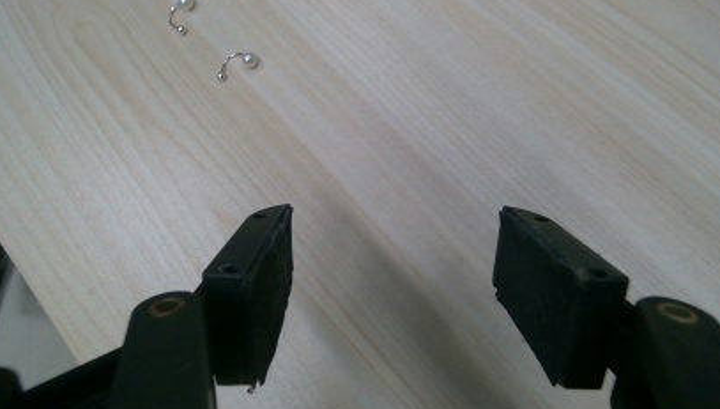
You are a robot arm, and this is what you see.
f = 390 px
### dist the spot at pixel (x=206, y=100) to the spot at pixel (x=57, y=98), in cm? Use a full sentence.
The real-world distance between the spot at pixel (x=206, y=100) and the spot at pixel (x=57, y=98) is approximately 6.1 cm.

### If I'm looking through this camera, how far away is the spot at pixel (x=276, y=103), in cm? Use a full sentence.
The distance between the lens and the spot at pixel (x=276, y=103) is 14.3 cm.

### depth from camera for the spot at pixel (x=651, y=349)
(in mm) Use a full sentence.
The spot at pixel (x=651, y=349) lies at roughly 57 mm from the camera.

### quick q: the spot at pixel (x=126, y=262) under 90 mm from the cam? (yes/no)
no

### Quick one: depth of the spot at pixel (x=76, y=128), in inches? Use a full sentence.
The camera is separated from the spot at pixel (x=76, y=128) by 5.8 in.

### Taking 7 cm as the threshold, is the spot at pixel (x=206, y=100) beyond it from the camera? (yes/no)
yes

